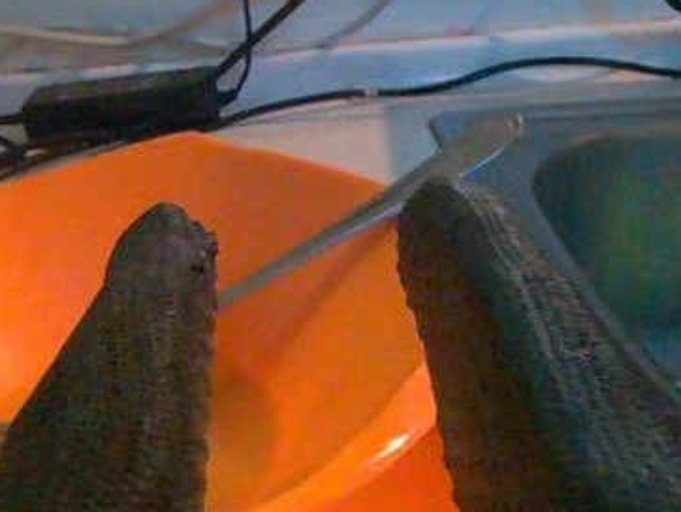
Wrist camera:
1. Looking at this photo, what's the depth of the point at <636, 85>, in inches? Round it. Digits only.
20
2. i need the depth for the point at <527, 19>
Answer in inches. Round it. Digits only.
21
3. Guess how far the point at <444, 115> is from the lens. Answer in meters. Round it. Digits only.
0.48
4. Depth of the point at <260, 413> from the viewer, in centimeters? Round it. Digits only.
22
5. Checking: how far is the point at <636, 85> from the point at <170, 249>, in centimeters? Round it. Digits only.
50
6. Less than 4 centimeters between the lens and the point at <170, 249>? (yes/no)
No.
